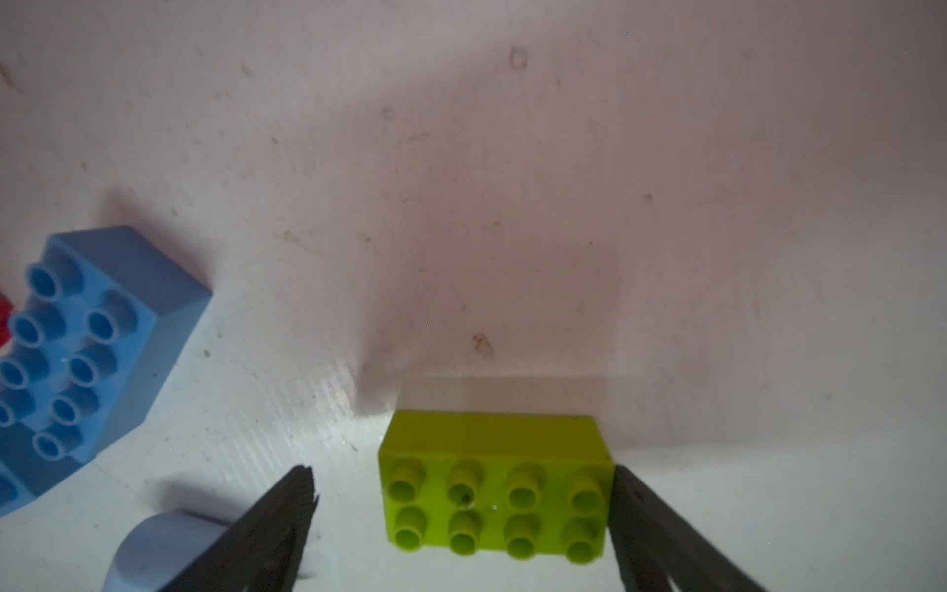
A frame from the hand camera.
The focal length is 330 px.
(1) If something is placed just left of the stud-up blue lego at 103,325 in the picture, is it on the side of the stud-up blue lego at 103,325 that faces the lime green lego at 488,482?
Solution: no
(2) Which way should the camera pan to push the stud-up blue lego at 103,325 further from the centre of the view, right or left?
Solution: right
(3) If the photo were rotated 90 degrees clockwise, which would be further right: the stud-up blue lego at 103,325 or the lime green lego at 488,482?
Solution: the stud-up blue lego
